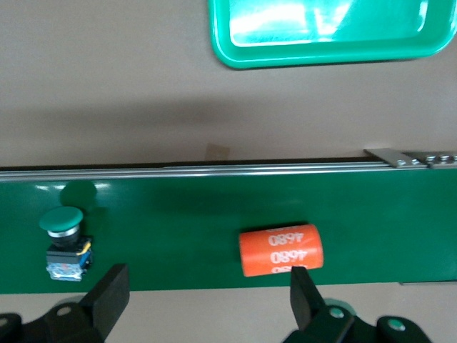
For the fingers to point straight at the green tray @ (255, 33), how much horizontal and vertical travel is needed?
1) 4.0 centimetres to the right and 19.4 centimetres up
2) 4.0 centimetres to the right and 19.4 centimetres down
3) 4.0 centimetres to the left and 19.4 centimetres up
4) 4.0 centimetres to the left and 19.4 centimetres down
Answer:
1
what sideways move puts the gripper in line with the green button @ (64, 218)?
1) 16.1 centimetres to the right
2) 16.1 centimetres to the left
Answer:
2
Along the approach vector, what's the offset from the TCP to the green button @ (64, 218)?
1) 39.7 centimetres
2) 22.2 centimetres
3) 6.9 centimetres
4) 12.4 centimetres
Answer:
4
